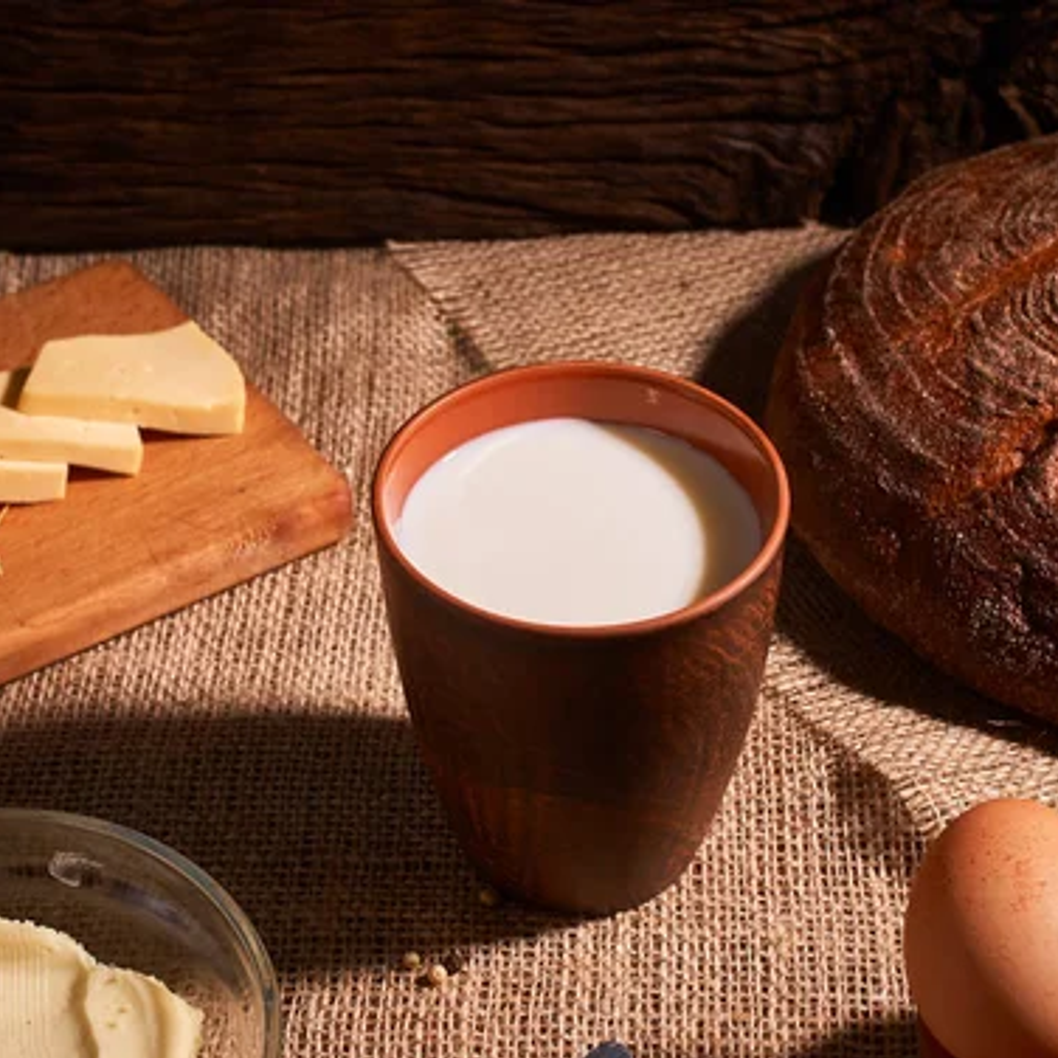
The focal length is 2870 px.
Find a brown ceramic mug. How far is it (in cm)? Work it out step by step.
Position in the image: (583, 696)
Edge pixels: (583, 364), (583, 910)
Size in pixels = 910 - 364 = 546 px
True size ≈ 11.4 cm
Depth = focal length * true size / size in pixels = 2870 * 11.4 / 546 = 59.9 cm
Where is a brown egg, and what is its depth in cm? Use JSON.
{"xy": [1014, 941], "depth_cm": 53.4}
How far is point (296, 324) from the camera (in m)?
0.86
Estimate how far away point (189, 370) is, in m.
0.78
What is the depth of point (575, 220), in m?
0.91
